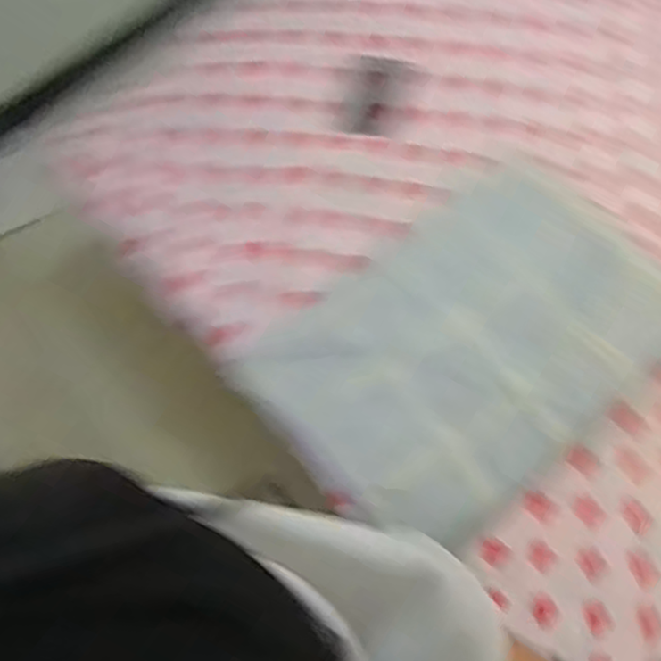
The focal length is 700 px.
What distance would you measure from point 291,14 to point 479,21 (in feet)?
1.224

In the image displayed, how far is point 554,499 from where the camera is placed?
102.6 centimetres

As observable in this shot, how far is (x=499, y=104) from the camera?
1.369 m

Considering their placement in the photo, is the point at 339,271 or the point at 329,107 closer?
the point at 339,271

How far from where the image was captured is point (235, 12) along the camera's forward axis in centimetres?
142.2

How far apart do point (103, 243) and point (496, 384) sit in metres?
0.761

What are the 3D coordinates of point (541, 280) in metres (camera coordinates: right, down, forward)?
(0.344, -0.079, 1.099)

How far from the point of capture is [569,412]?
1.030m

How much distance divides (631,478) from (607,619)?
0.714 ft

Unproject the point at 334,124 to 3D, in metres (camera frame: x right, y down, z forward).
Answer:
(0.019, -0.378, 1.360)

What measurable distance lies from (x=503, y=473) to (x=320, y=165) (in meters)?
0.659

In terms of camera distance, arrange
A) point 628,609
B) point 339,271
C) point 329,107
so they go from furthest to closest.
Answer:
point 329,107, point 339,271, point 628,609

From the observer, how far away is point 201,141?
4.507 feet

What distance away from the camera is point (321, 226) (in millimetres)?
1282

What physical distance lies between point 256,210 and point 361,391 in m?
0.425

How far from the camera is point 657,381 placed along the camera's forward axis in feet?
3.491

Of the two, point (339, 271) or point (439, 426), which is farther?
point (339, 271)

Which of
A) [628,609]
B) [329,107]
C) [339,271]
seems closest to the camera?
[628,609]

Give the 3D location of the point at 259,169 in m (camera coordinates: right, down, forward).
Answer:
(-0.117, -0.288, 1.347)

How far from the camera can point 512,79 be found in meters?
1.391

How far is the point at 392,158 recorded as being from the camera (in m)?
1.312

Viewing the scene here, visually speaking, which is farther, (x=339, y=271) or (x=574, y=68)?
(x=574, y=68)

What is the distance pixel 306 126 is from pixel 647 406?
2.607ft
